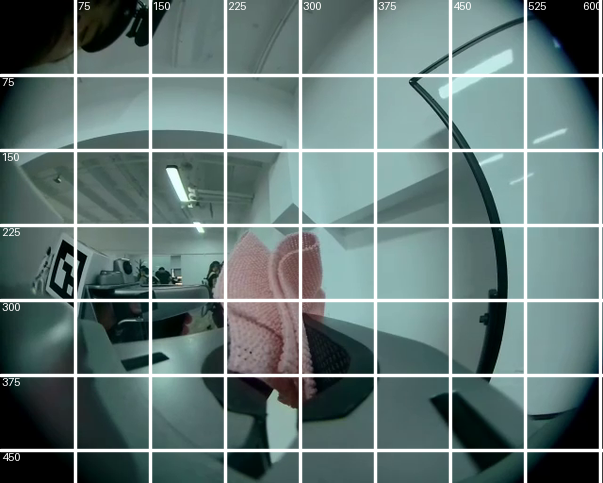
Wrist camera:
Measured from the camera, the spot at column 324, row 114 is 77.0 cm away.
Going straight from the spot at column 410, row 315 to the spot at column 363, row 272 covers 33.7 cm.
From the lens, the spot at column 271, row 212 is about 110.8 cm away.
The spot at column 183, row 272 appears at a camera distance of 443.4 cm.
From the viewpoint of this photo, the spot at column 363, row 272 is 77.3 cm away.
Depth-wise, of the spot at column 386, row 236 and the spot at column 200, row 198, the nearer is the spot at column 386, row 236.
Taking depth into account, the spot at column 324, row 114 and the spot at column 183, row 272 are 623.0 cm apart.
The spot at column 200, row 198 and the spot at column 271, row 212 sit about 229.4 cm from each other.
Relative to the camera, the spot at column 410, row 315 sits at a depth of 51.7 cm.
